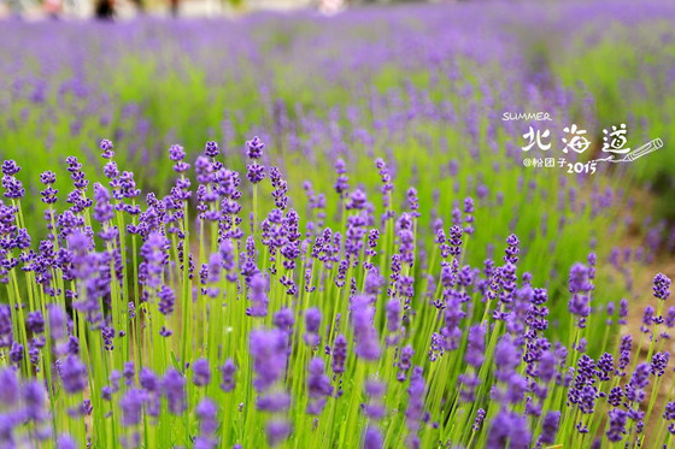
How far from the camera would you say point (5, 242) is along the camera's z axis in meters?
1.47

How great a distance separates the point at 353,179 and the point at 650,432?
168 centimetres

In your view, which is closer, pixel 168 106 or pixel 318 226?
pixel 318 226

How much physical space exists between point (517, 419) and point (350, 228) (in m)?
0.64

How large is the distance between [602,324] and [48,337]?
2211mm

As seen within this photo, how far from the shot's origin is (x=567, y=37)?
8.43 meters

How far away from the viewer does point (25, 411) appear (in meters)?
1.07

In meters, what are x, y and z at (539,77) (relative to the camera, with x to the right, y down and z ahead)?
(1.86, -1.36, 6.07)

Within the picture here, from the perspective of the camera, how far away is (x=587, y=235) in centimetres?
323

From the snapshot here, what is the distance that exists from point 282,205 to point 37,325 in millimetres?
689

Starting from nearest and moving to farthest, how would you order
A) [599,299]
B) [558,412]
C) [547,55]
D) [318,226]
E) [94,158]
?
[558,412] → [318,226] → [599,299] → [94,158] → [547,55]

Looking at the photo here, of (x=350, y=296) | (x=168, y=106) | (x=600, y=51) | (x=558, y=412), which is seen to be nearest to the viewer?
(x=558, y=412)

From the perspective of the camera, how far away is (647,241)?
3894 millimetres

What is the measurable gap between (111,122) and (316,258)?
269 centimetres

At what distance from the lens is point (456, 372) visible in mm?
2415

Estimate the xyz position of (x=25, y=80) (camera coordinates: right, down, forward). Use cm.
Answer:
(-228, -106, 479)

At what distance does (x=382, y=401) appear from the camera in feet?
5.27

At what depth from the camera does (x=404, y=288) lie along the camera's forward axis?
161 cm

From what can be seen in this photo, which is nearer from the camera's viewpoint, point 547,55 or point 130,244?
point 130,244

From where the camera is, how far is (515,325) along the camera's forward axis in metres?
1.27

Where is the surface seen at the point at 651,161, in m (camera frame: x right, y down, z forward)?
(2.20, -0.44, 4.62)

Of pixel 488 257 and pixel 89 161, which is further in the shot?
pixel 89 161

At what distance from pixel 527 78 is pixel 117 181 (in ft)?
18.6
